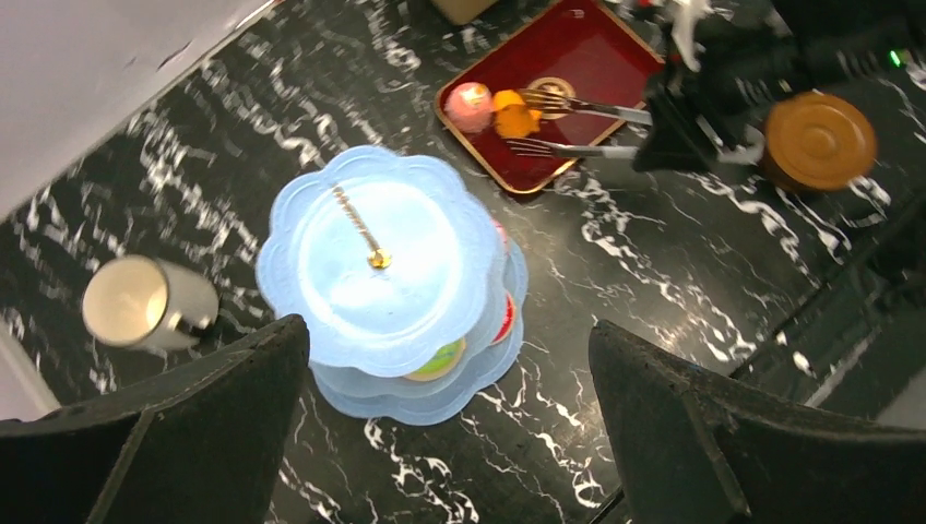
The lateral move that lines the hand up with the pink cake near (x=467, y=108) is 1.7 cm to the right.
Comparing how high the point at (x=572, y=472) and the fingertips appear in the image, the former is lower.
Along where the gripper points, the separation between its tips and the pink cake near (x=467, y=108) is 39.5 cm.
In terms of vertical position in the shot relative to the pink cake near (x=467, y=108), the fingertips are further down.
